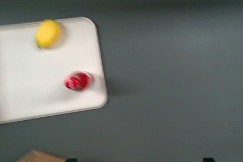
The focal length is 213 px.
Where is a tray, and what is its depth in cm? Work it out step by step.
Position in the image: (23, 89)
Opposite edges: (34, 23), (44, 116)
Apparent size = √((44 − 34)² + (116 − 23)²) = 94 px
True size ≈ 27.2 cm
Depth = focal length × true size ÷ apparent size = 213 × 27.2 ÷ 94 = 61.6 cm
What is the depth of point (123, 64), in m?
0.65
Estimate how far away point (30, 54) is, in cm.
60.6
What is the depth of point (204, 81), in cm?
68.4
